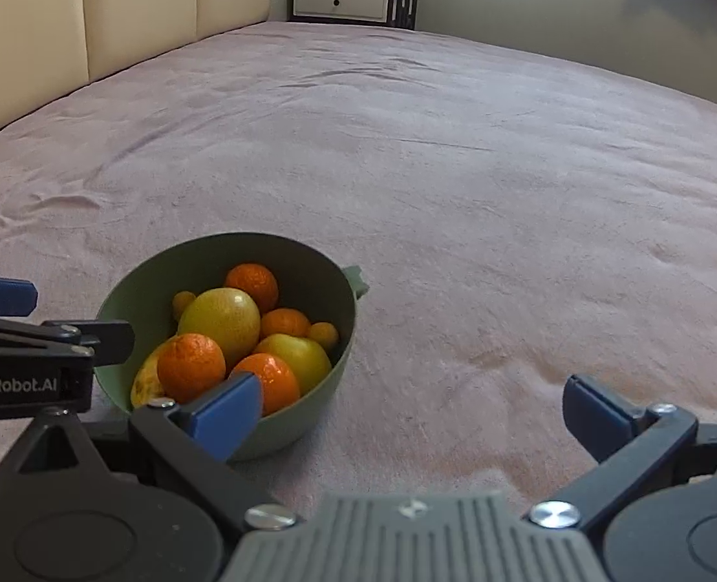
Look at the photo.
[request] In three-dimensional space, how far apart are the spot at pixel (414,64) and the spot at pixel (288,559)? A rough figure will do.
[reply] 1253 millimeters.
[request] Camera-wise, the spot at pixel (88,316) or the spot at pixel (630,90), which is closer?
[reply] The spot at pixel (88,316).
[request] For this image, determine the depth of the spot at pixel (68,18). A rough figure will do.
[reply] 892 millimeters.
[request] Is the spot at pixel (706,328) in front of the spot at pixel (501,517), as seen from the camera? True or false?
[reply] False.
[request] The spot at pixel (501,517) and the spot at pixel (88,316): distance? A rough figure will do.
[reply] 459 millimeters.
